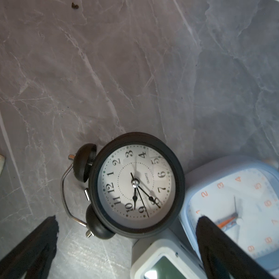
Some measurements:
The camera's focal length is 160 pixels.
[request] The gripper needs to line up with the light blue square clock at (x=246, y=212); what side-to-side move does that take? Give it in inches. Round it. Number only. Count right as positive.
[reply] 4
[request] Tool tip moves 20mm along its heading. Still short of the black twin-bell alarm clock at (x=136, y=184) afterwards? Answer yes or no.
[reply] yes
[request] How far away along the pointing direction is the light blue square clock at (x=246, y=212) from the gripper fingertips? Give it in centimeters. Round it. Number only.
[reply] 4
